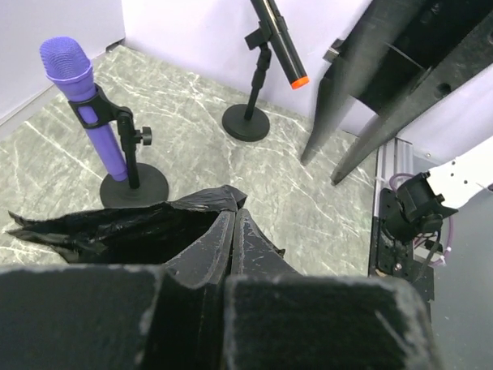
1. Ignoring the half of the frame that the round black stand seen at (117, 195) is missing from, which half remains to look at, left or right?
Left
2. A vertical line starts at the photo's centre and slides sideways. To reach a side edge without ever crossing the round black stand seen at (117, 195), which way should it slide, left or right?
Right
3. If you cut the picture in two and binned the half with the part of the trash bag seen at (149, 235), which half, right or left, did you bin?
Left
